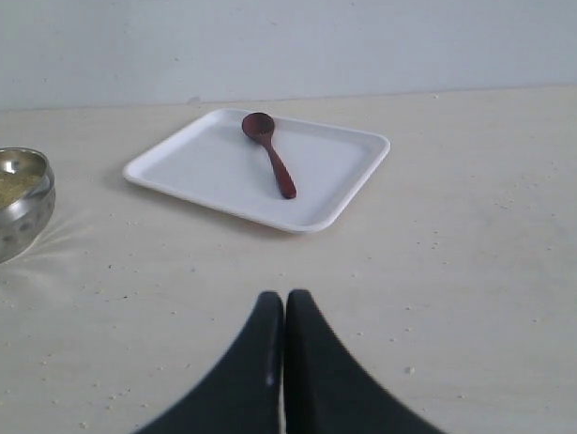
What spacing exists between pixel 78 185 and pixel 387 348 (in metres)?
0.385

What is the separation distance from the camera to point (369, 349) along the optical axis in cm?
31.9

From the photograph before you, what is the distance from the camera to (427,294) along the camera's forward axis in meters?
0.353

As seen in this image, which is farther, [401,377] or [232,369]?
[401,377]

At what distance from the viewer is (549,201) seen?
429mm

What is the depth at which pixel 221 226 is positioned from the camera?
43.9cm

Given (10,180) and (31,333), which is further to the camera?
(10,180)

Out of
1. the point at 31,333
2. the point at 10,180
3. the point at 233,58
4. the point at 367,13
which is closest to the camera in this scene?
the point at 31,333

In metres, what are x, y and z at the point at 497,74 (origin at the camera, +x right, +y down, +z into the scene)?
(0.283, -0.192, 0.624)

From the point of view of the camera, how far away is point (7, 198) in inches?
17.27

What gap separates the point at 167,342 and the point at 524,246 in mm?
293

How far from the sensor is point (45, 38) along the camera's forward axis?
0.639m

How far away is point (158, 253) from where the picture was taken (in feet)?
1.369

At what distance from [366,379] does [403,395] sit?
0.235 metres

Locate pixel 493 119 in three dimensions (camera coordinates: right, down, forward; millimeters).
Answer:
(250, -119, 565)

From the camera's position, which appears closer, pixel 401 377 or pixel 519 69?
pixel 401 377

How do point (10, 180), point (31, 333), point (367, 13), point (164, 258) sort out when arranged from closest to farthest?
point (31, 333) < point (164, 258) < point (10, 180) < point (367, 13)

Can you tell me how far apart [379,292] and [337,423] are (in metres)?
0.301

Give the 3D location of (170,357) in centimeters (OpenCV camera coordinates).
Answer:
(-8.2, 9.8, 32.8)

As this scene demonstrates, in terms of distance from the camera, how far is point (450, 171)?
0.482m

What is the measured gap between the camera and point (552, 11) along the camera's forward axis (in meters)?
0.569

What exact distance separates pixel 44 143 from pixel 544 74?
2.207 ft

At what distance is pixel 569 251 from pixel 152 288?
13.33 inches
